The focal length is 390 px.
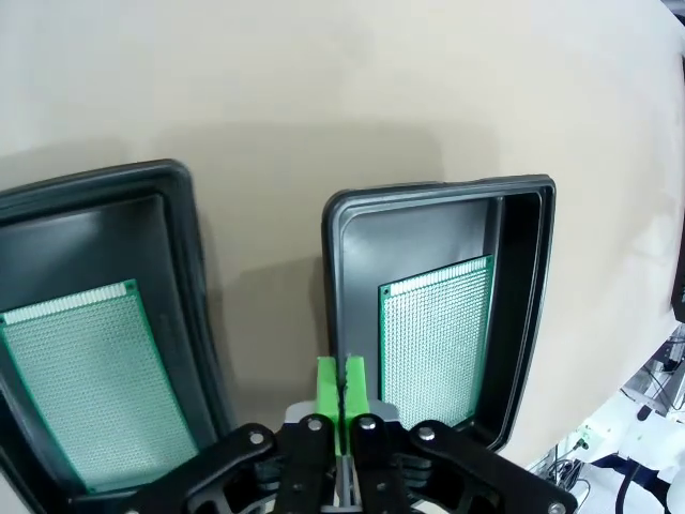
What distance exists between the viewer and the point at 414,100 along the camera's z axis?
19.8 cm

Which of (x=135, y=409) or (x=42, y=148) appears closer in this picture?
(x=42, y=148)

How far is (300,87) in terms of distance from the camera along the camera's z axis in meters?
0.171

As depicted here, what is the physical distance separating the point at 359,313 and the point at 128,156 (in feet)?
0.395

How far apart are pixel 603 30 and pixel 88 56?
0.417 m

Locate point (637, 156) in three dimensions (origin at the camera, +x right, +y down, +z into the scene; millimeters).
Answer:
(332, -118, 333)

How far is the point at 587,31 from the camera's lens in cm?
25.5

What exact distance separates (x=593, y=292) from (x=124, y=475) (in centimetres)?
42.7

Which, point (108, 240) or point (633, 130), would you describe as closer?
point (108, 240)

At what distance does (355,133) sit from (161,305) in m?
0.127

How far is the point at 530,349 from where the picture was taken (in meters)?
0.189

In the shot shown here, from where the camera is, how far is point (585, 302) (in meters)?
0.333

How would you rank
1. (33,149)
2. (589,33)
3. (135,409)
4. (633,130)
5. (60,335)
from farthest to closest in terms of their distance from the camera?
(633,130) → (589,33) → (135,409) → (60,335) → (33,149)

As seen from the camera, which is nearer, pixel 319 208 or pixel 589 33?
pixel 319 208

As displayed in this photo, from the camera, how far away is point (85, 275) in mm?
145

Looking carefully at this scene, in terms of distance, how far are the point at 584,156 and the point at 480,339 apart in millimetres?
207

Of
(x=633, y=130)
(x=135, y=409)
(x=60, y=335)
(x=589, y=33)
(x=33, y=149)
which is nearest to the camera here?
(x=33, y=149)

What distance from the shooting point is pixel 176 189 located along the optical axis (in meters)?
0.127

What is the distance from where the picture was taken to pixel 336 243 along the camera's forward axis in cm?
11.8

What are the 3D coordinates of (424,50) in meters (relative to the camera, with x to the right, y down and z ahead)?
(0.046, -0.120, 0.194)

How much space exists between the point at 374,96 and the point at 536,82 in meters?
0.142

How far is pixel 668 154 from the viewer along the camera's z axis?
383mm

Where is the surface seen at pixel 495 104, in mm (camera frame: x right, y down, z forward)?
(99, -102, 224)
